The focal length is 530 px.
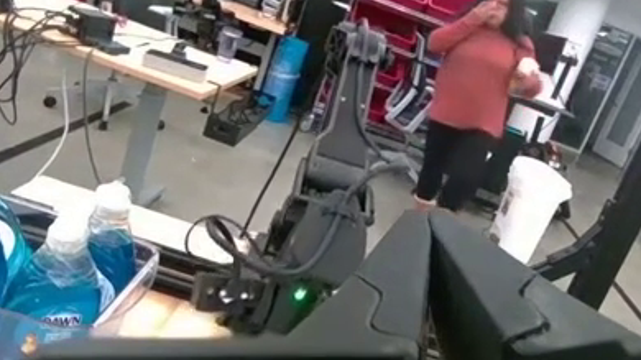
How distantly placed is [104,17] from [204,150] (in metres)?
1.553

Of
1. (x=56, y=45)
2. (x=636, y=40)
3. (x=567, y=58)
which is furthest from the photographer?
(x=636, y=40)

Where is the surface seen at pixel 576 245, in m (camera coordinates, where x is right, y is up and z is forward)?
(0.314, -0.081, 0.627)

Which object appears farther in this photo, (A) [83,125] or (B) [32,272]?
(A) [83,125]

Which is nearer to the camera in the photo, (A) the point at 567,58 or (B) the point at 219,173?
(B) the point at 219,173

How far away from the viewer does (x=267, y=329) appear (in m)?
0.508

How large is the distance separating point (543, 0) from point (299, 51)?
92.58 inches

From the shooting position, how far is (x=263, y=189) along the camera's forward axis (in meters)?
3.203

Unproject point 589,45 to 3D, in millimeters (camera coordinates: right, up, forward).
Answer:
(2484, 1244, 4596)

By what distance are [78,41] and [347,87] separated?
5.126 ft

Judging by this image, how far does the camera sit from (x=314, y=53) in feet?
14.067

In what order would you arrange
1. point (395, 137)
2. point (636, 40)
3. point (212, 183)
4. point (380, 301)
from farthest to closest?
point (636, 40) → point (395, 137) → point (212, 183) → point (380, 301)

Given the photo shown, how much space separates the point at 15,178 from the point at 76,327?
92.38 inches

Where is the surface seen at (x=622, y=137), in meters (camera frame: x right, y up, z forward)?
(2.833, 0.395, 4.685)

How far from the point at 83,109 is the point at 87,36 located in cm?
164.9

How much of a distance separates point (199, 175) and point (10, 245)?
2640mm

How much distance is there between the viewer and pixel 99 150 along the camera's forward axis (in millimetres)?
3024

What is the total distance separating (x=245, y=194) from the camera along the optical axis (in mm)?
3086

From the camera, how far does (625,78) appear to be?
458.5cm

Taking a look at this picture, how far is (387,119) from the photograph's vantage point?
4.124 metres

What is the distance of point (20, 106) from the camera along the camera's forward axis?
3.199 metres

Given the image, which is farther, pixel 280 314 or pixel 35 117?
pixel 35 117

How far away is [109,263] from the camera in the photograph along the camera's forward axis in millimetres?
531
